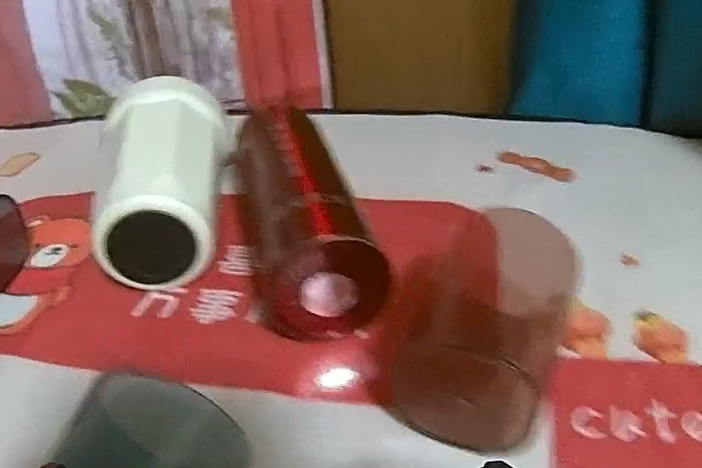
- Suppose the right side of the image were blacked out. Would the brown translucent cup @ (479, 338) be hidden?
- yes
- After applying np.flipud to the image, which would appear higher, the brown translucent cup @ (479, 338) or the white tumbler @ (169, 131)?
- the brown translucent cup
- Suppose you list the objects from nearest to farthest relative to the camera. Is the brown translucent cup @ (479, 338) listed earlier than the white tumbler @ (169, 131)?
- yes
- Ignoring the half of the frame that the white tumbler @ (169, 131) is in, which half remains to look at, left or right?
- right
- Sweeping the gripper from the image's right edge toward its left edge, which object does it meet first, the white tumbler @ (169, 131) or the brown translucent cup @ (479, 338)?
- the brown translucent cup
